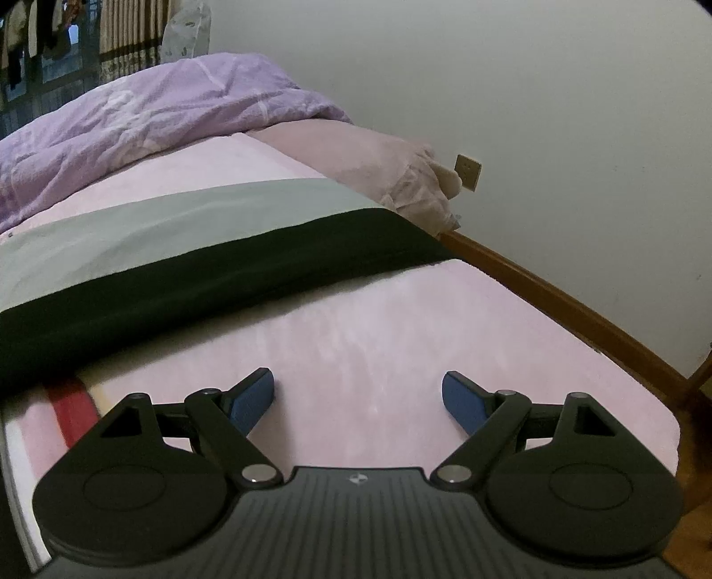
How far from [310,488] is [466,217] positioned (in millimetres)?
1055

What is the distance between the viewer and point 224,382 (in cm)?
14.2

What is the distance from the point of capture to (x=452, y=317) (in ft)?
0.61

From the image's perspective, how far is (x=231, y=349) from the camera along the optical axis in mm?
157

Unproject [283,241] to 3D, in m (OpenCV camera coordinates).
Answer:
(-0.052, -0.036, 0.217)

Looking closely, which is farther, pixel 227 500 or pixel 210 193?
pixel 210 193

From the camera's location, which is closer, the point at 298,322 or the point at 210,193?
the point at 298,322

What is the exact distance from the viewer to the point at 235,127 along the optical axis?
1.395ft

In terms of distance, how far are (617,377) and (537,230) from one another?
0.82m

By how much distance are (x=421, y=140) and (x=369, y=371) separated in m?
1.00

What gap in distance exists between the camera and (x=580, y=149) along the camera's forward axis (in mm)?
660

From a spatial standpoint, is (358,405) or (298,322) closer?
(358,405)

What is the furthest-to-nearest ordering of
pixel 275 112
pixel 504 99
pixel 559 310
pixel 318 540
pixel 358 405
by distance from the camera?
pixel 559 310, pixel 504 99, pixel 275 112, pixel 358 405, pixel 318 540

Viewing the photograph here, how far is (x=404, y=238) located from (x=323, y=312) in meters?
0.09

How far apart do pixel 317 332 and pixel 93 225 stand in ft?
0.81

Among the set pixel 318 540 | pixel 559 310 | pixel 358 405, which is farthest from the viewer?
pixel 559 310

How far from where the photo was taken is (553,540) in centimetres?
3.4

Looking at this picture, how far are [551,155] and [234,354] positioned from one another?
903 mm

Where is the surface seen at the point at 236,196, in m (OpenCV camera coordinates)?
(-0.109, -0.087, 0.267)

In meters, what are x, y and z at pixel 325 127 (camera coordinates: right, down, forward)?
(-0.054, -0.259, 0.465)

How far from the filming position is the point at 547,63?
1.969ft

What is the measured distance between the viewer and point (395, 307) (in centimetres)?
18.9

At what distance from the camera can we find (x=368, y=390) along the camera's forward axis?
14.8 centimetres
